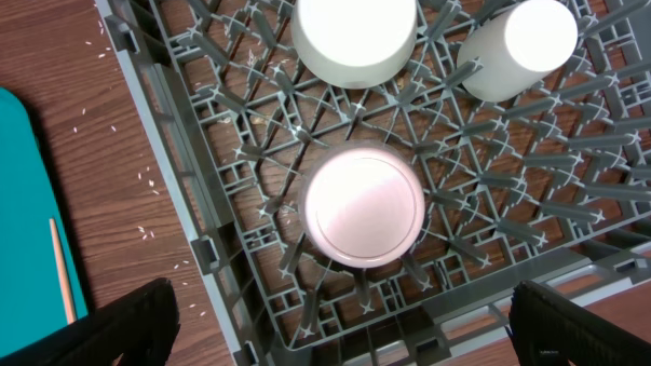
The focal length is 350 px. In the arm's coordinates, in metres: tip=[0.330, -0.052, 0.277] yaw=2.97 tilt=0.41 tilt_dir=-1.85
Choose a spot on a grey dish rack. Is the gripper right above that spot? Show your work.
Grey dish rack: pixel (553, 172)
Where the gripper would land: (332, 208)
Offset right in the image ≈ 0.237 m
Offset up in the image ≈ 0.029 m
Image right, in the arm's axes = (cos(yaw), sin(yaw)) = (cos(2.97), sin(2.97)) = (-0.985, 0.171)
Image up, in the arm's axes = (-sin(yaw), cos(yaw)) = (-0.171, -0.985)
Move = offset right × image right + offset up × image up = 0.237 × (-0.985, 0.171) + 0.029 × (-0.171, -0.985) = (-0.238, 0.012) m
Target = tip + move = (0.330, -0.052) + (-0.238, 0.012) = (0.092, -0.040) m
Length of the move = √((-0.238)² + 0.012²) = 0.238 m
Lined up (within 0.02 m)? 0.238 ≥ 0.02, so no
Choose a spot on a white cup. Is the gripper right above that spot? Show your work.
White cup: pixel (353, 24)
Where the gripper would land: (332, 208)
Offset right in the image ≈ 0.016 m
Offset up in the image ≈ 0.149 m
Image right, in the arm's axes = (cos(yaw), sin(yaw)) = (cos(2.97), sin(2.97)) = (-0.985, 0.171)
Image up, in the arm's axes = (-sin(yaw), cos(yaw)) = (-0.171, -0.985)
Move = offset right × image right + offset up × image up = 0.016 × (-0.985, 0.171) + 0.149 × (-0.171, -0.985) = (-0.041, -0.144) m
Target = tip + move = (0.330, -0.052) + (-0.041, -0.144) = (0.289, -0.196) m
Length of the move = √((-0.041)² + (-0.144)²) = 0.150 m
Lined up (within 0.02 m)? 0.150 ≥ 0.02, so no
